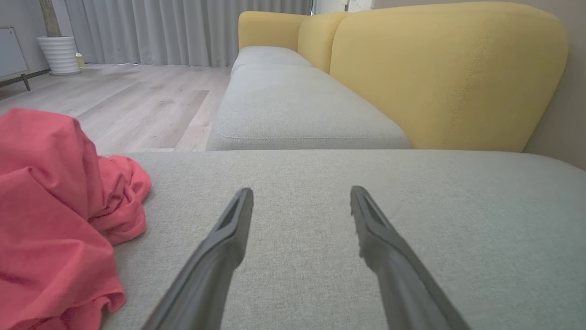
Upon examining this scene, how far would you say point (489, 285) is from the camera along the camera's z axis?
216mm

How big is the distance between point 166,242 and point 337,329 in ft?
0.595

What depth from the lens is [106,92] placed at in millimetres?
2088

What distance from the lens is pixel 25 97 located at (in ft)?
6.173

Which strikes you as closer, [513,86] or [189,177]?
[189,177]

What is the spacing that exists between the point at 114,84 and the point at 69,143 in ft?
8.944

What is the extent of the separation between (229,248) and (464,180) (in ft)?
1.386

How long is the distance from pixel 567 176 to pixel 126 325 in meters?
0.714

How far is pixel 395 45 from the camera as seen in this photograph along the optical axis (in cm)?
83.7

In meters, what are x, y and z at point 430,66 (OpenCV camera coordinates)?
(0.380, -0.271, 0.669)

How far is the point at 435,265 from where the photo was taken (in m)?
0.234

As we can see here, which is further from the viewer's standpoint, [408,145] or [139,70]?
[139,70]

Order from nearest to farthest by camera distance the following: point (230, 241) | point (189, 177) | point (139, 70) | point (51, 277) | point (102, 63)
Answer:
1. point (230, 241)
2. point (51, 277)
3. point (189, 177)
4. point (139, 70)
5. point (102, 63)

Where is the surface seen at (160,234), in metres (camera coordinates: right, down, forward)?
(-0.138, 0.073, 0.257)

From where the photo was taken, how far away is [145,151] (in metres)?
1.219

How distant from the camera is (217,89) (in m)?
2.372

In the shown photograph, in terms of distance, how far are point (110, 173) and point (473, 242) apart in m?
0.398

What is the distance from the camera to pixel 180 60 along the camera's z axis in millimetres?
3429

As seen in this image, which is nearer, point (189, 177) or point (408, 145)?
point (189, 177)

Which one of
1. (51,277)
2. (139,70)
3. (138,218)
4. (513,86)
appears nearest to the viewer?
(51,277)

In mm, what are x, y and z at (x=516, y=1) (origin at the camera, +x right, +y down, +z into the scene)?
(699, -515, 724)

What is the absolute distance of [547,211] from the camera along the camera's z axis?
12.61 inches

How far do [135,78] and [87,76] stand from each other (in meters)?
0.502
